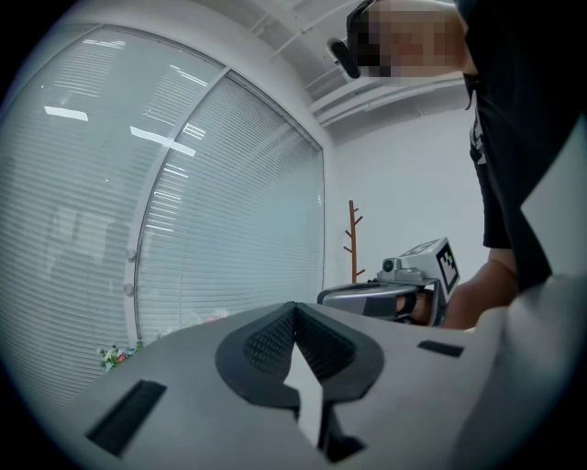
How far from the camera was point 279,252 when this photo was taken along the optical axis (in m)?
0.771

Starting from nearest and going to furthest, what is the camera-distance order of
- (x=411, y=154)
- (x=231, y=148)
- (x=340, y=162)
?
(x=231, y=148)
(x=411, y=154)
(x=340, y=162)

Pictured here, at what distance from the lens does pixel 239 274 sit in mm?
588

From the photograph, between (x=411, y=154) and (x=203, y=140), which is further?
(x=411, y=154)

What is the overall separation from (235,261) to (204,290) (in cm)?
17.7

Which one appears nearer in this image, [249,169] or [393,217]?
[249,169]

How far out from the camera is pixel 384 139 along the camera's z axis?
3.781 ft

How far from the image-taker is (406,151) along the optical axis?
0.996 metres

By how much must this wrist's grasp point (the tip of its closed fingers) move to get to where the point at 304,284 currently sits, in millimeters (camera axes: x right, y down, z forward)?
(57, 276, 788)

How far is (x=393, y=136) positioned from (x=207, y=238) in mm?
1848

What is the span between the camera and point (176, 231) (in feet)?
1.362

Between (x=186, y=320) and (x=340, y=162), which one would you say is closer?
(x=186, y=320)

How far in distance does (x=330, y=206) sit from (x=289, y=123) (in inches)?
31.86

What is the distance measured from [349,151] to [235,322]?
180.4cm

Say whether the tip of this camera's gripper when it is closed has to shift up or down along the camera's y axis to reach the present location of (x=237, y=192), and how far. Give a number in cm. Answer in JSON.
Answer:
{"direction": "up", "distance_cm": 25.8}

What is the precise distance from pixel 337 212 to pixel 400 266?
4.048 ft

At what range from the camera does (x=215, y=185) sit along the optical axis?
53.8 cm

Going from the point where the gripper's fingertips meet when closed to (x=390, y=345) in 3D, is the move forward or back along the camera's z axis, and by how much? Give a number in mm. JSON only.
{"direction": "back", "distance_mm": 63}

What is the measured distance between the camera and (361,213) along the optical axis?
46.53 inches

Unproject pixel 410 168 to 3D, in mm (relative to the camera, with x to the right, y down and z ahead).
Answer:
(1052, -606, 965)

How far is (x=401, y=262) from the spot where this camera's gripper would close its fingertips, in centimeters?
15.0

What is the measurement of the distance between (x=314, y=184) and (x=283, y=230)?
1.772 ft

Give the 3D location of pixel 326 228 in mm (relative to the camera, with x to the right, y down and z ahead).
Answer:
(277, -60, 1153)

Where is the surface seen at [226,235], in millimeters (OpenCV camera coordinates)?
(-295, 1, 562)

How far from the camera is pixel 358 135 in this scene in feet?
4.461

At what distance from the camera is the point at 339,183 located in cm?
138.6

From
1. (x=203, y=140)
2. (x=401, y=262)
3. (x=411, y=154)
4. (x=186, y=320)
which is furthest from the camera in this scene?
(x=411, y=154)
